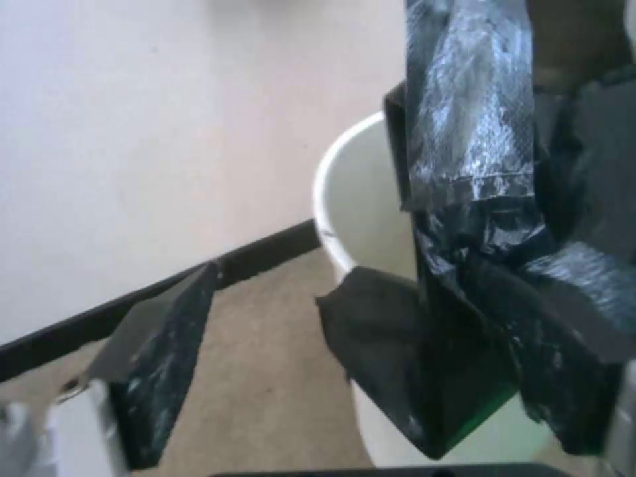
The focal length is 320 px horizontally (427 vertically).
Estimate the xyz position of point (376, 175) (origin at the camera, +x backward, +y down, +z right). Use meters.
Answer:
(-0.360, -0.055, 0.066)

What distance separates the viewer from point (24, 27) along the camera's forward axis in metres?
0.38

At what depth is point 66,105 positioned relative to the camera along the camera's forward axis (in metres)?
0.42

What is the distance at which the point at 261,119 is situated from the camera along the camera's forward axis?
517 mm

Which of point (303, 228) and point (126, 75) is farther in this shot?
point (303, 228)

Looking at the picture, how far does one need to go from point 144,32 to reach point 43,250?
0.30m

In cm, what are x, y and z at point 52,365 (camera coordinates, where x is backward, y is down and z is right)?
(-55.1, 16.0, -45.8)

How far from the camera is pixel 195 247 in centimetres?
57.6

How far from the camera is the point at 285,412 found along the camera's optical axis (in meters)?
0.46

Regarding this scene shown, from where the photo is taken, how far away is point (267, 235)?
620mm

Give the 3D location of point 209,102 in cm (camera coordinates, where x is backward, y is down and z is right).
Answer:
(-47.7, -15.6, -16.0)

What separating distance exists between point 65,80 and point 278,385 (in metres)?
0.42

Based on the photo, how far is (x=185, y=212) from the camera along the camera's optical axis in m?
0.54

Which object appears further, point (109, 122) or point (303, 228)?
point (303, 228)

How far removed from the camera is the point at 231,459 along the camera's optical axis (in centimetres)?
42.9

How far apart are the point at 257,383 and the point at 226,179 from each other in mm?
254

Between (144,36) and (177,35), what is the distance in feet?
0.13

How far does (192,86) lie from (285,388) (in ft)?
1.17

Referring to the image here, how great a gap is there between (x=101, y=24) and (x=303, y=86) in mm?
275

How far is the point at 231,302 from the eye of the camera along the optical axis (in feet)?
1.94

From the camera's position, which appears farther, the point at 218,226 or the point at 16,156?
the point at 218,226
